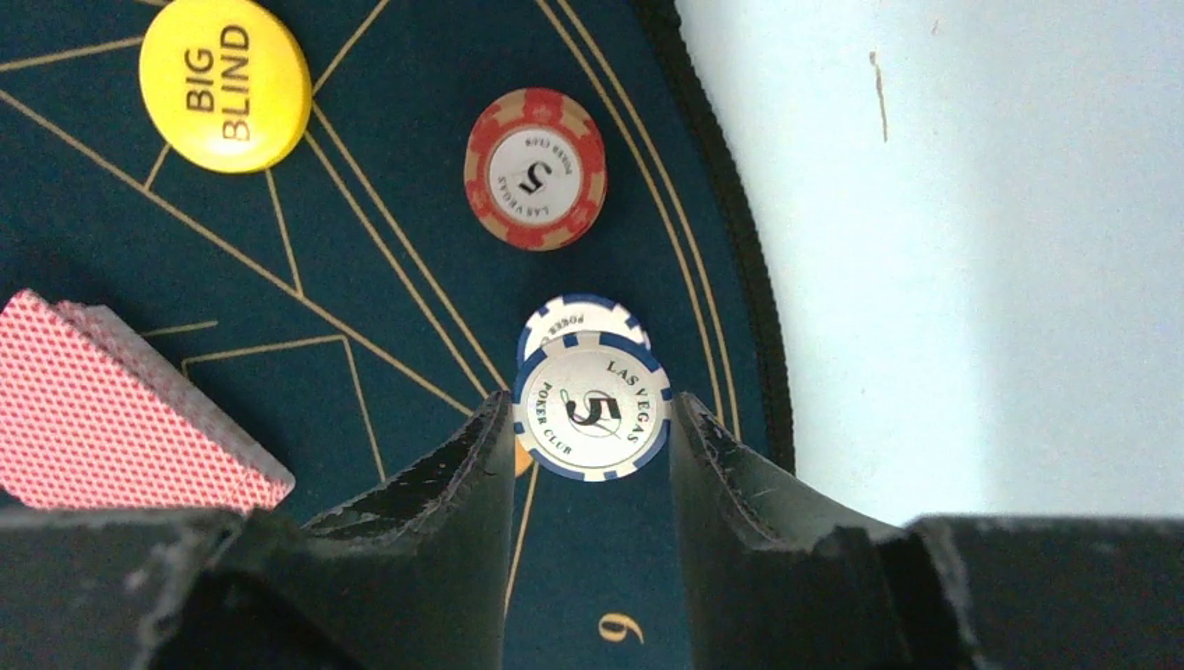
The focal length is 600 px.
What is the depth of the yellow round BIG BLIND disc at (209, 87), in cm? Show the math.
Physical size ≈ 5.2 cm
Endpoints: (140, 87), (310, 87)
Apparent size = 310 - 140 = 170 px
Distance = focal length · physical size / apparent size = 600 · 5.2 / 170 = 18.4 cm
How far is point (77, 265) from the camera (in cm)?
19.6
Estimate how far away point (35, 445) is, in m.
0.19
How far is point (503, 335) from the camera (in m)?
0.19
